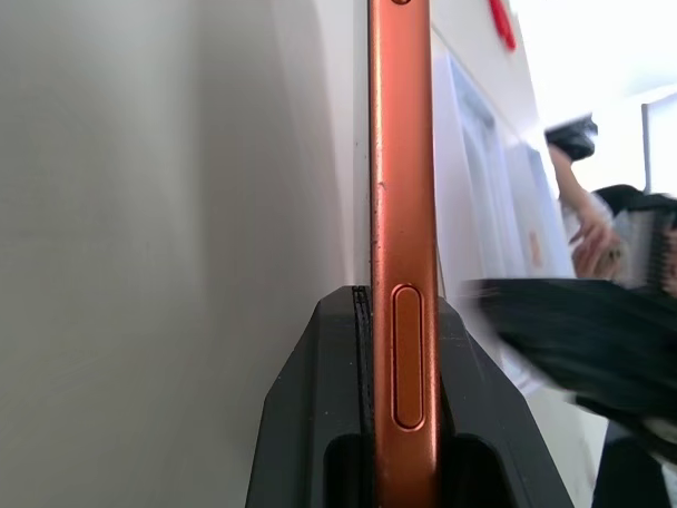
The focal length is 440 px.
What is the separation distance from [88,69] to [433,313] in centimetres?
8.4

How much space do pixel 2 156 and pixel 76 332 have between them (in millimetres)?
33

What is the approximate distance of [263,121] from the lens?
0.13 m

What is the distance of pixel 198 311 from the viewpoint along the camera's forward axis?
0.314 ft

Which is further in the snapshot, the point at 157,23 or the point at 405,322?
the point at 157,23

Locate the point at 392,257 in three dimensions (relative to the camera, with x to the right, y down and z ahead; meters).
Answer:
(0.008, 0.001, 0.064)

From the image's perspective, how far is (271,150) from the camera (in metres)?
0.13

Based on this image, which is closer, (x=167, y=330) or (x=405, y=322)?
(x=405, y=322)

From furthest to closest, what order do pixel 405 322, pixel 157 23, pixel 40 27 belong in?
1. pixel 157 23
2. pixel 40 27
3. pixel 405 322

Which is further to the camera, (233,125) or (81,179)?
(233,125)

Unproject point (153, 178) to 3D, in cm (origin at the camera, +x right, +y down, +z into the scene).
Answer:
(-4.0, -1.6, 9.6)

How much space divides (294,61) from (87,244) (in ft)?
0.33

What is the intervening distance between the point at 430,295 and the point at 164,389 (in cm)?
5.6

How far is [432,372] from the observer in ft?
0.20

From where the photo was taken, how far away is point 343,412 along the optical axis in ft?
0.20

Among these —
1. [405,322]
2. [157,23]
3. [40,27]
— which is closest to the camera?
[405,322]

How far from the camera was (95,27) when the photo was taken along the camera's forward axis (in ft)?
0.30

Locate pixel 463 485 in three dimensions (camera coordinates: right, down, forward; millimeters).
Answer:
(18, 33, 61)

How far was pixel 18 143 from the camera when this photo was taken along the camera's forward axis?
3.00 inches

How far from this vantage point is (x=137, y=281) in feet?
0.29

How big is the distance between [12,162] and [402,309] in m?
0.07

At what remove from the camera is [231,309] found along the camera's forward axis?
0.10 m

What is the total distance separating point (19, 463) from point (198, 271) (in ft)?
0.15
